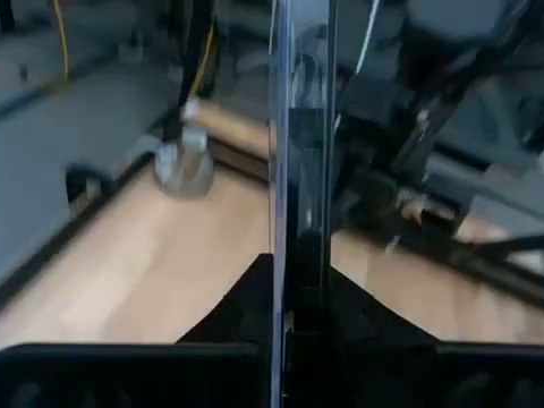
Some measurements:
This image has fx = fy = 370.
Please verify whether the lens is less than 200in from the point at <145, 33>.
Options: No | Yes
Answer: Yes
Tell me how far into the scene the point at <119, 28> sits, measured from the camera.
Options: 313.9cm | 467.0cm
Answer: 313.9cm
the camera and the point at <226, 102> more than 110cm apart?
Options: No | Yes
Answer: Yes
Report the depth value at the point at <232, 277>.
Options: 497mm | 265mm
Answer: 497mm
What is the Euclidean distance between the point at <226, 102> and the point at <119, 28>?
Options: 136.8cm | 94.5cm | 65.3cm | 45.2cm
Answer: 136.8cm
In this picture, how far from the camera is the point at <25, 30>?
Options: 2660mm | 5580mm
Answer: 2660mm
